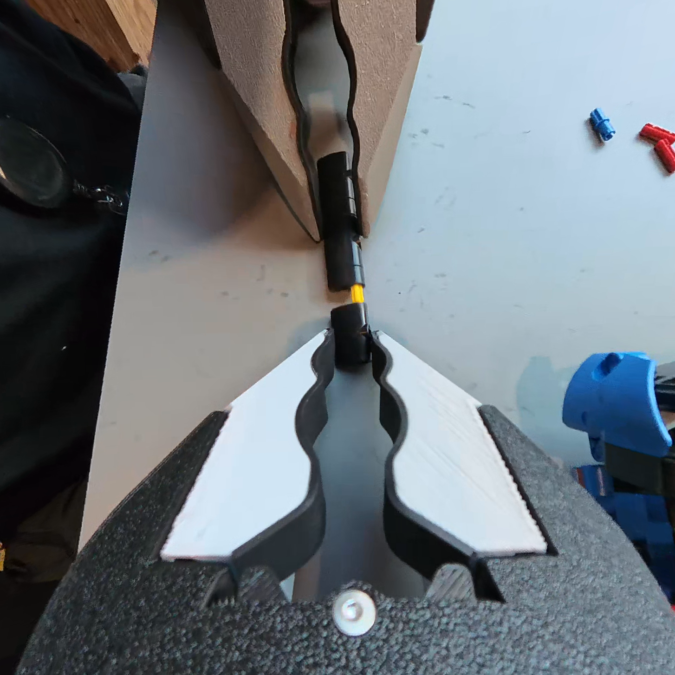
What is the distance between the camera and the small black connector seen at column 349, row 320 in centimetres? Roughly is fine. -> Approximately 15 cm.
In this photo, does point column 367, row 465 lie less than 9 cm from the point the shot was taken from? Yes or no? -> No
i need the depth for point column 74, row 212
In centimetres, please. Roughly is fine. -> Close to 17 cm.
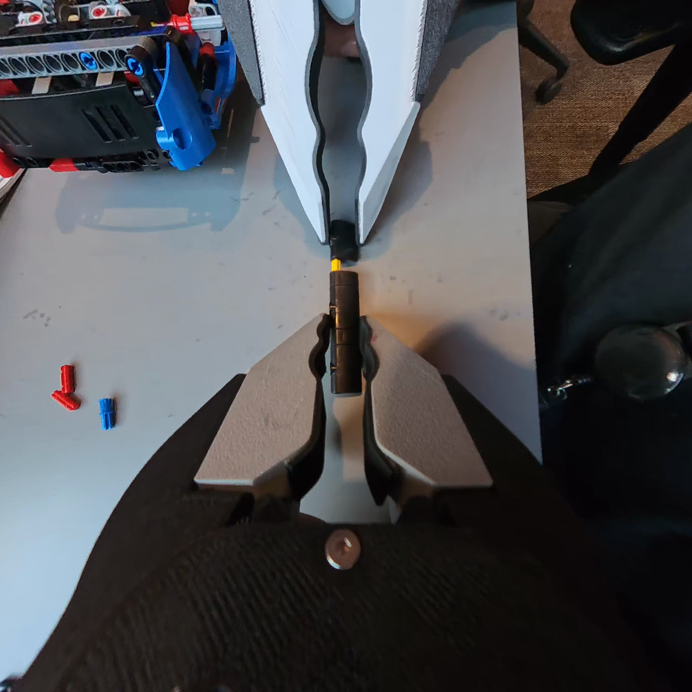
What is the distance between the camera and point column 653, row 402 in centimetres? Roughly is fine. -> Approximately 11 cm.
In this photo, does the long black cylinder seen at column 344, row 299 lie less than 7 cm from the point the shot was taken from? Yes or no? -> No
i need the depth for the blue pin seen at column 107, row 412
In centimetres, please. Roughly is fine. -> Close to 15 cm.
